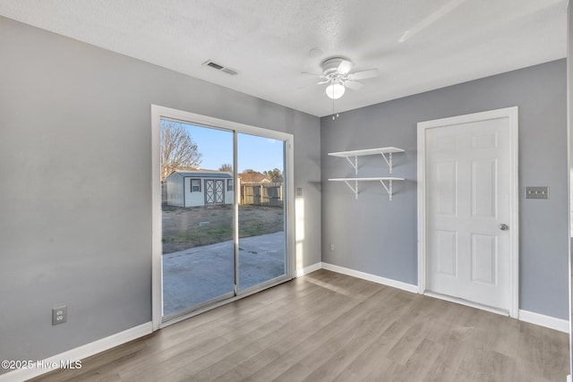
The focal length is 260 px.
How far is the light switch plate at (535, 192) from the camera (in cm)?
264.8
